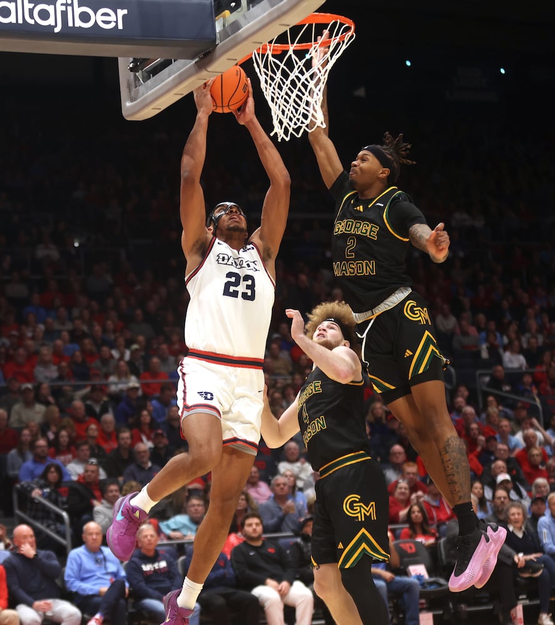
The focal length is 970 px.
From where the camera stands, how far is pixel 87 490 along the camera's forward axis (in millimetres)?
11008

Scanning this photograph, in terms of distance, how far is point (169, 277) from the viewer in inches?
672

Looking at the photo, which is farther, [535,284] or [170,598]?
[535,284]

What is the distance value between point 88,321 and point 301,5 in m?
11.1

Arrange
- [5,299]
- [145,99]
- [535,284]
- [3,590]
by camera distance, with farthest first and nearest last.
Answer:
[535,284], [5,299], [3,590], [145,99]

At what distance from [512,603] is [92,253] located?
9.51 m

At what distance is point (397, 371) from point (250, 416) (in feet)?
3.11

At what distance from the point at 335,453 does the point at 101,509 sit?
553 cm

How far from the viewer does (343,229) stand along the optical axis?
6070 mm

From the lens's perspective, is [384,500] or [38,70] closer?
[384,500]

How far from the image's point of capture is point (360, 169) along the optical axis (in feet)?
20.0

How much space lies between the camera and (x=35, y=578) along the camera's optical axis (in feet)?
31.6

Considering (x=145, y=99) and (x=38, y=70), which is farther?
(x=38, y=70)

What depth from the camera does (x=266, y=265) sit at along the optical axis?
608 centimetres

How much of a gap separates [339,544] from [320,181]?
642 inches

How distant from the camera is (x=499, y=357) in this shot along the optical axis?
55.9 ft

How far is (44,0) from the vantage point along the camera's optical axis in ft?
15.1

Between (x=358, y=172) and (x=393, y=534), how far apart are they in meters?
6.91

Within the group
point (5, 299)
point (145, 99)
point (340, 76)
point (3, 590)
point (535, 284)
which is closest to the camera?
point (145, 99)

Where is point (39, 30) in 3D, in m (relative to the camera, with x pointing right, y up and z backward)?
(-1.13, 1.34, -4.59)

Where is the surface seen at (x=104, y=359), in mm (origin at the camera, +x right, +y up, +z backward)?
(-2513, -675, -14008)

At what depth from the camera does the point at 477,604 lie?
38.0ft

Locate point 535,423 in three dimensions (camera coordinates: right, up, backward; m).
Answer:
(3.96, -1.70, -14.83)
